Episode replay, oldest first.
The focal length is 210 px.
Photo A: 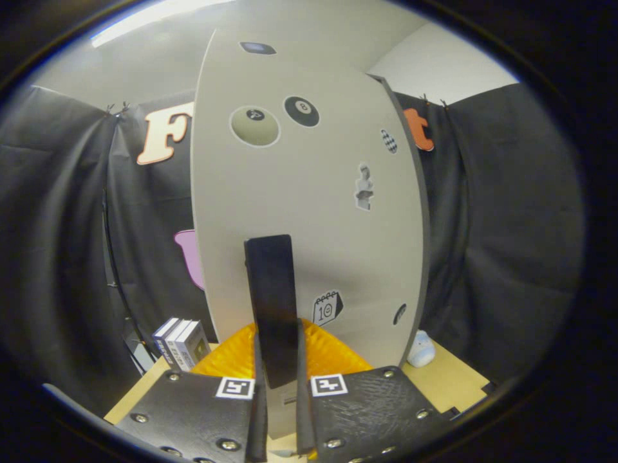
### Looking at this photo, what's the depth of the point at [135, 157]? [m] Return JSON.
{"estimate_m": 0.615}

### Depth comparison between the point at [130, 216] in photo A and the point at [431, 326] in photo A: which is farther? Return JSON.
{"estimate": "point at [431, 326] in photo A"}

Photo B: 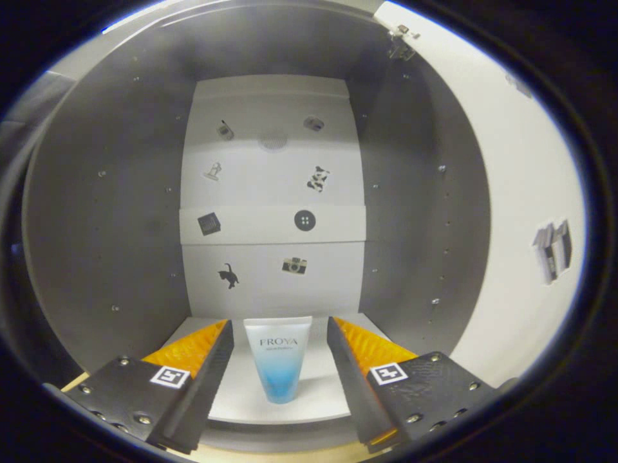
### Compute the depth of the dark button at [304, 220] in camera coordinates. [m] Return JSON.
{"estimate_m": 0.402}

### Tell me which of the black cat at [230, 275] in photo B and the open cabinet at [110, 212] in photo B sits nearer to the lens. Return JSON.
{"estimate": "open cabinet"}

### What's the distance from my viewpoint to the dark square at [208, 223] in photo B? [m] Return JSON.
{"estimate_m": 0.366}

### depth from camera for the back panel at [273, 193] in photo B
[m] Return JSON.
{"estimate_m": 0.394}

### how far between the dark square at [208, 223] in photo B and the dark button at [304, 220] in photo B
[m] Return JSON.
{"estimate_m": 0.184}

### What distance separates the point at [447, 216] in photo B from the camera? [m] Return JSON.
{"estimate_m": 0.202}

